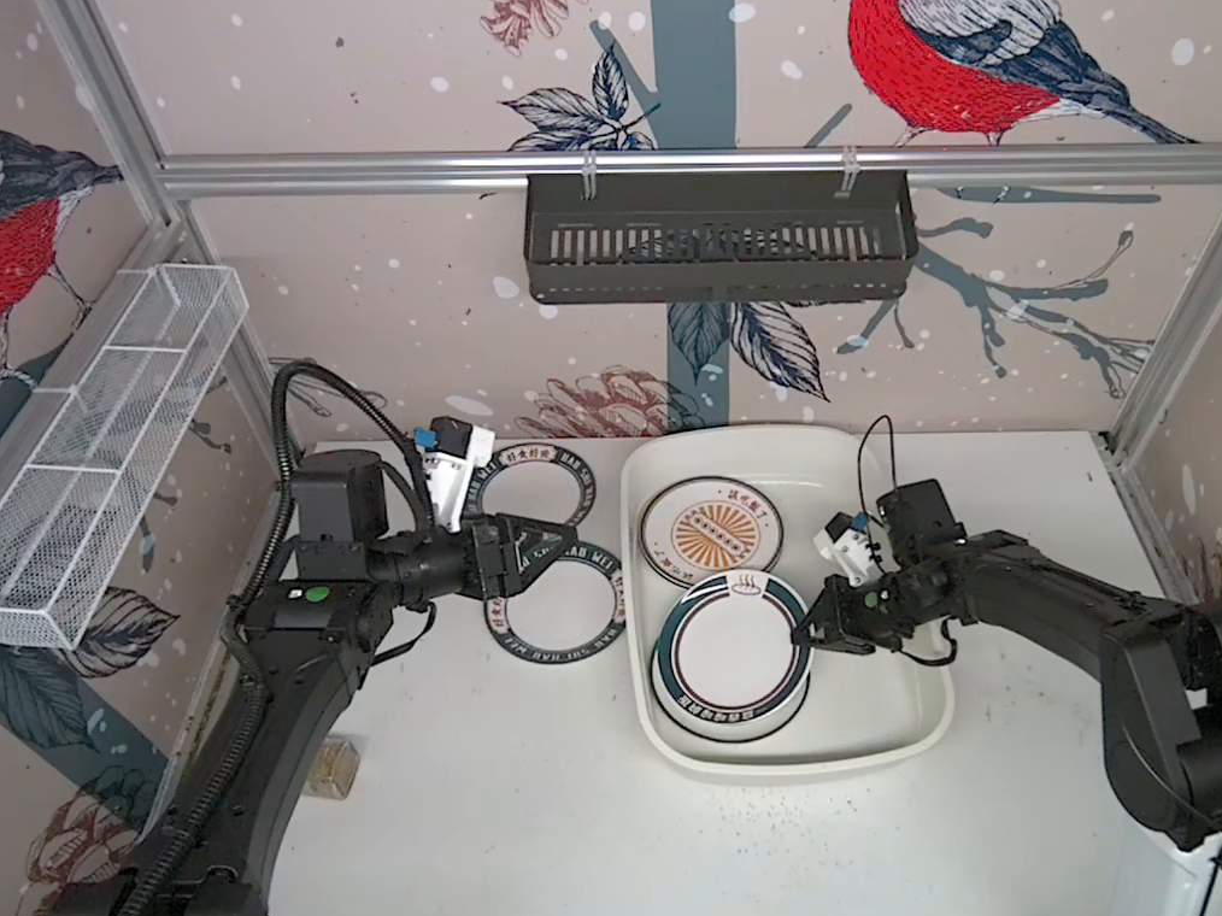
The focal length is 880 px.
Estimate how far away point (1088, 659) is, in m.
0.587
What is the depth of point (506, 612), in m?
1.051
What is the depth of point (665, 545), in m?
1.097
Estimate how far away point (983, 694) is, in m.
0.983
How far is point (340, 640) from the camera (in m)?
0.568
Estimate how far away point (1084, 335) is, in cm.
114.8
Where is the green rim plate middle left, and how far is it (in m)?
(570, 614), 1.089 m
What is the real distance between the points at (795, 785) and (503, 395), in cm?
65.3
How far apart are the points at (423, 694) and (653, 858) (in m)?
0.319
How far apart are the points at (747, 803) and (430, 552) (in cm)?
43.9
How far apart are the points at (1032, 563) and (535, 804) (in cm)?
55.2
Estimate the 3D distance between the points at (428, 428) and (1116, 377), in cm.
95.1
